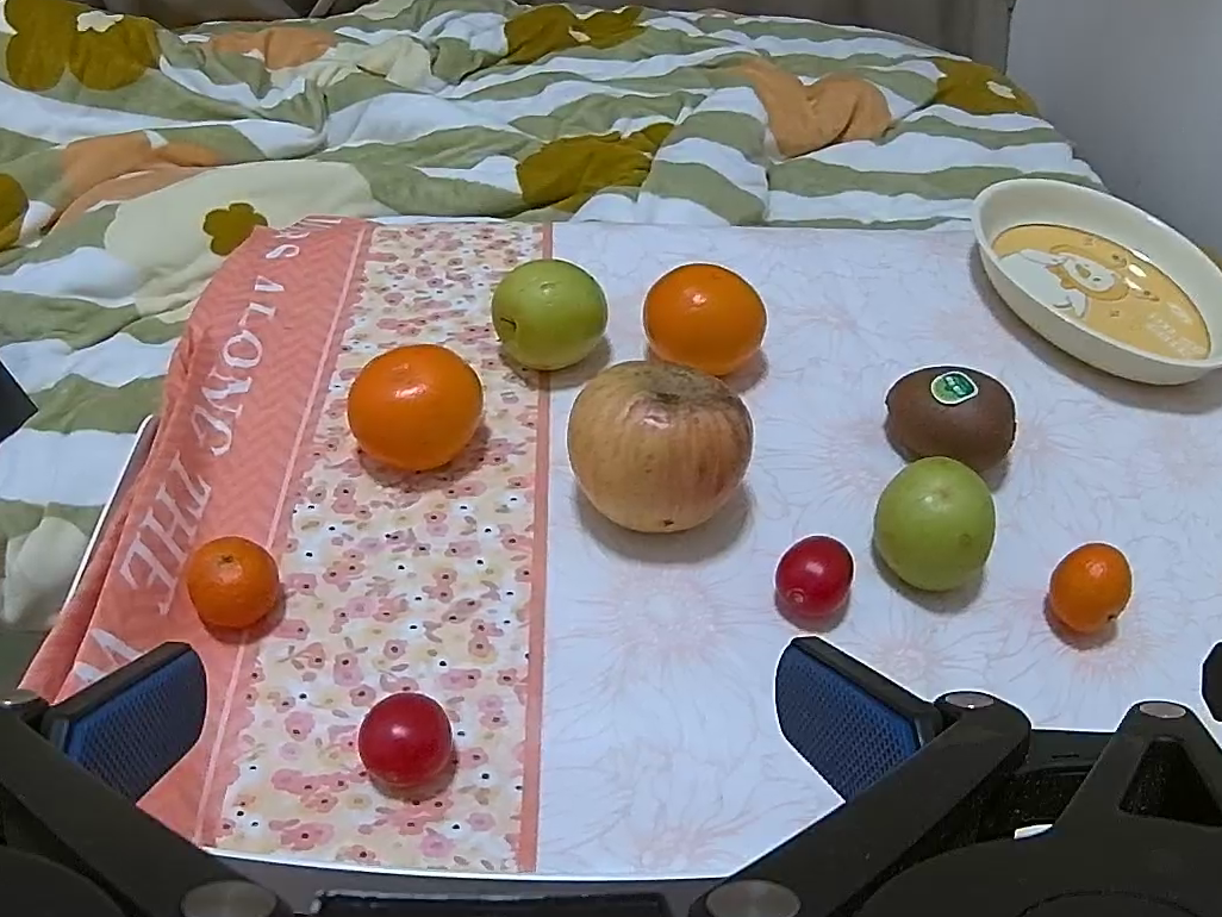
- Putting the bigger green fruit at x=934, y=524 and the big apple at x=660, y=447 in a lunchbox without changing their sideways order in the image, on which side does the big apple at x=660, y=447 end up: left or right?
[a] left
[b] right
- a
- If you cropped inward from the right edge of this photo, which would be cut off first, the big apple at x=660, y=447 or the kiwi at x=948, y=419?
[a] the kiwi
[b] the big apple
- a
- To wedge a folded napkin into the gap between the small red fruit at x=406, y=741 and the bigger green fruit at x=934, y=524, which side of the bigger green fruit at x=934, y=524 should it go against, from the camera's view: right or left?
[a] left
[b] right
- a
- Suppose an object were set at the exact midpoint of the kiwi at x=948, y=419 and the small red fruit at x=406, y=741. Would it show up left of the kiwi at x=948, y=419 in the image?
[a] yes
[b] no
- a
- Turning the image 90 degrees counterclockwise, in which half would the small orange at x=234, y=584 land, bottom or top?
[a] top
[b] bottom
- b
